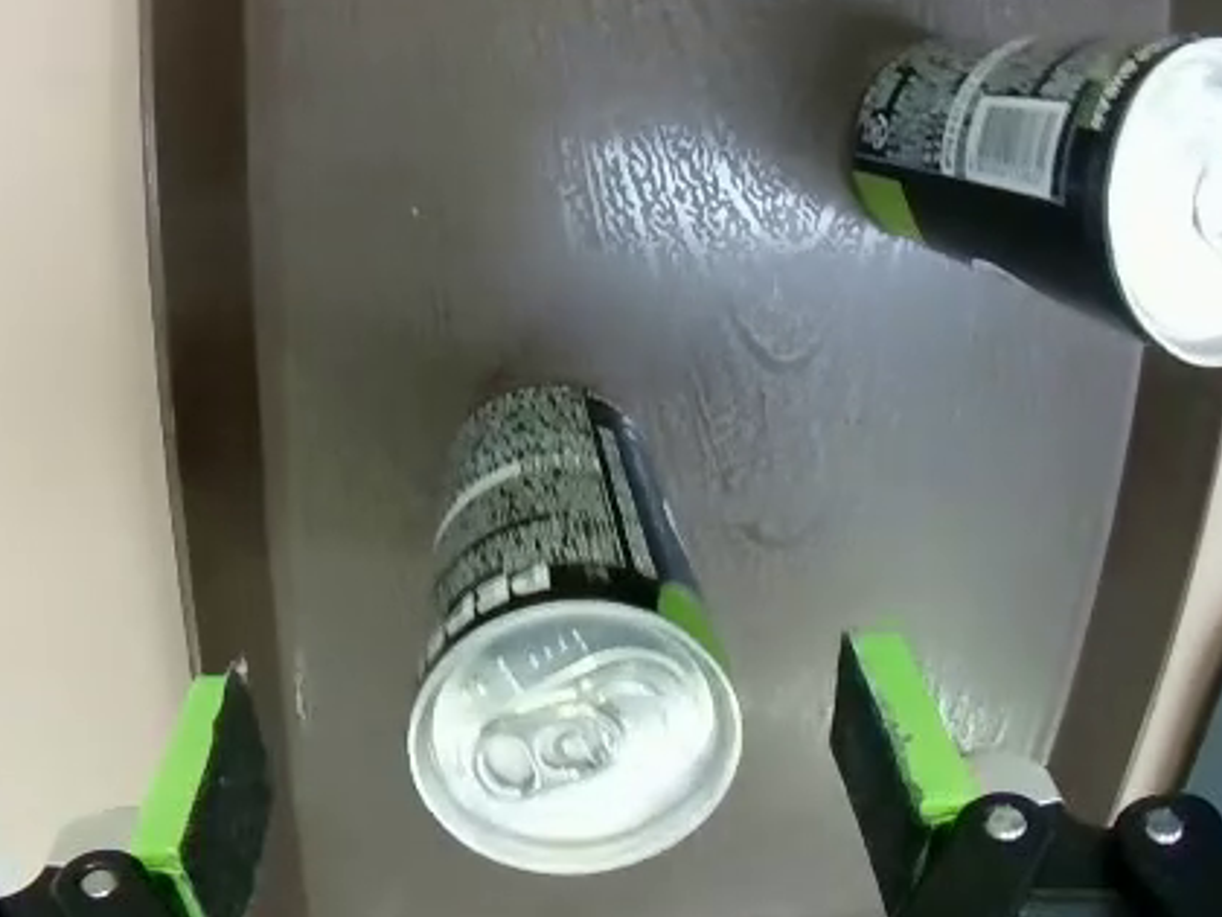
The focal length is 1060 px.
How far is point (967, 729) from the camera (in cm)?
30.4
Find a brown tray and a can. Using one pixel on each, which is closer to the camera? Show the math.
Brown tray: at (513, 33), depth ≈ 24.1 cm
Can: at (577, 723), depth ≈ 15.6 cm
Depths: 15.6 < 24.1
Answer: can
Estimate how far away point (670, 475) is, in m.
0.273
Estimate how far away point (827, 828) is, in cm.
31.2
